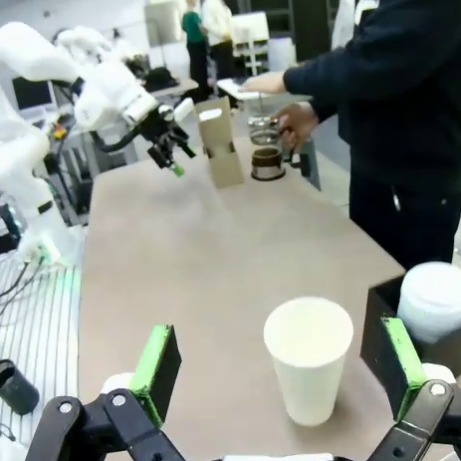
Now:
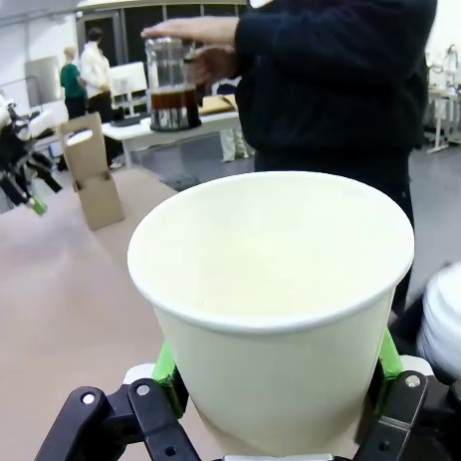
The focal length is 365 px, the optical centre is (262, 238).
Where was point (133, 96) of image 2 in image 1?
[255, 44]
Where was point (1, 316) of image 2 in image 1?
[144, 248]
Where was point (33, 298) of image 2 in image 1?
[169, 237]
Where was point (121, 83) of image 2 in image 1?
[243, 32]
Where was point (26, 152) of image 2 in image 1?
[169, 129]
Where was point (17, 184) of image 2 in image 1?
[161, 153]
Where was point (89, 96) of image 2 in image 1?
[210, 43]
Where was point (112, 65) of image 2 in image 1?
[234, 13]
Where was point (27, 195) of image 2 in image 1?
[170, 162]
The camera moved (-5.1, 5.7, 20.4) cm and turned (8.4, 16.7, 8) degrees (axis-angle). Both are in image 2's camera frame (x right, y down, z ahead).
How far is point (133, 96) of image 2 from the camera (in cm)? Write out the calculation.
Match in image 1: (255, 44)
Lens distortion: too large to triangulate
Depth by eye ≈ 492.0 cm
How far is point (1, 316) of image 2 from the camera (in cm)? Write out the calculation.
Match in image 1: (144, 248)
Lens distortion: too large to triangulate
Depth by eye ≈ 46.7 cm
